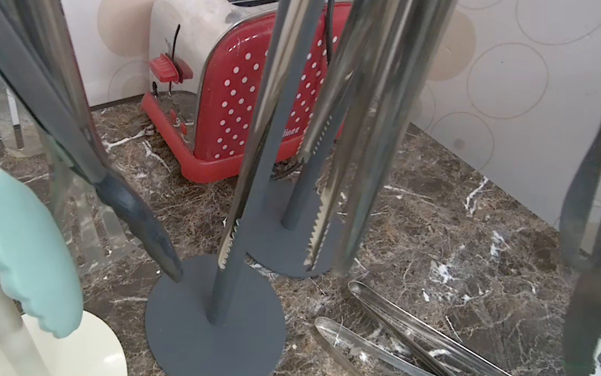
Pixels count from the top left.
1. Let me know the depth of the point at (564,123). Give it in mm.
624 mm, roughly.
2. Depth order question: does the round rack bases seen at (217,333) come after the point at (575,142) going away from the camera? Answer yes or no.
No
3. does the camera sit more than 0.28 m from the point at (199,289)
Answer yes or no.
Yes
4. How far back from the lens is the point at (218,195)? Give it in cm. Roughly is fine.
46 cm, roughly.
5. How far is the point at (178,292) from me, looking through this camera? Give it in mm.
Estimated at 357 mm.
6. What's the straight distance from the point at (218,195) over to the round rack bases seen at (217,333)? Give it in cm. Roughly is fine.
Straight line: 18 cm.
